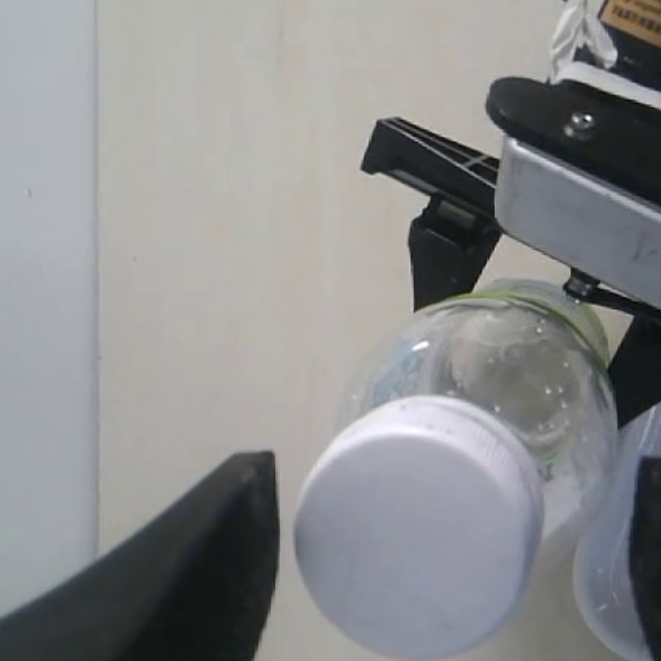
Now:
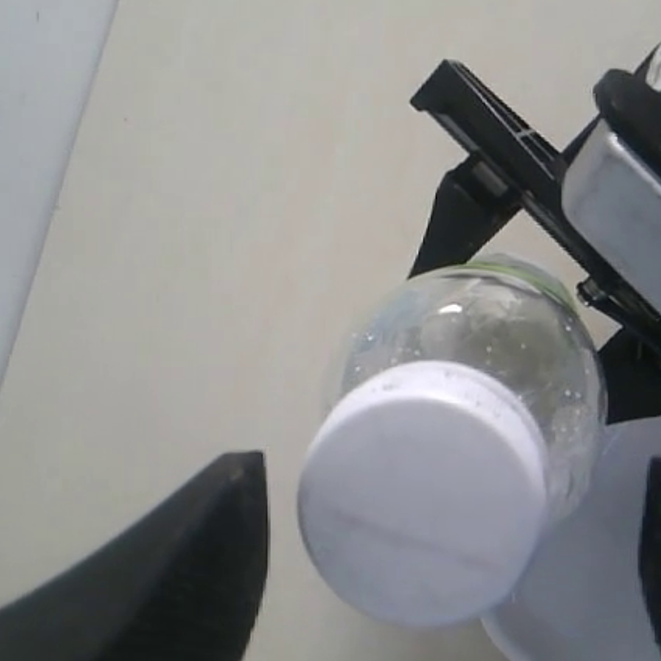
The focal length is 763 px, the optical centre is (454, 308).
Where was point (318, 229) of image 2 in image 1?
[337, 310]
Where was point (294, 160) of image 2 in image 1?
[298, 255]
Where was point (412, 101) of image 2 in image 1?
[363, 167]
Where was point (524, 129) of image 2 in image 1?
[475, 158]
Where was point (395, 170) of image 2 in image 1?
[390, 232]
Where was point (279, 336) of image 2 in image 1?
[331, 422]
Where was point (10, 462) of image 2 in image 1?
hidden
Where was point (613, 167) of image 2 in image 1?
[522, 169]
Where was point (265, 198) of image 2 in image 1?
[282, 298]
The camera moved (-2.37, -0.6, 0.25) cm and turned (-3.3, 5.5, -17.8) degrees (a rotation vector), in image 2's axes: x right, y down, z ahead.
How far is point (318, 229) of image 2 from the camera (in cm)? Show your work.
Same point in image 1: (337, 310)
Lens distortion: small
Without the rotation = (337, 310) rotated by (3.3, -5.5, 17.8) degrees = (273, 218)
Disparity in x = 273 - 318 = -45 px
Pixels from centre = 273 - 454 = -181 px
Depth = (focal length * move right - pixels from centre * move ahead) / disparity = (763 * (-2.37) - (-181) * 0.25) / (-45) = (-1808.31 - (-45.25)) / (-45) = -1763.06 / (-45) = 39.2 cm
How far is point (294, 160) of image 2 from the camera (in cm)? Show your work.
Same point in image 1: (298, 255)
Lens distortion: small
Without the rotation = (298, 255) rotated by (3.3, -5.5, 17.8) degrees = (251, 151)
Disparity in x = 251 - 294 = -43 px
Pixels from centre = 251 - 454 = -203 px
Depth = (focal length * move right - pixels from centre * move ahead) / disparity = (763 * (-2.37) - (-203) * 0.25) / (-43) = (-1808.31 - (-50.75)) / (-43) = -1757.56 / (-43) = 40.9 cm
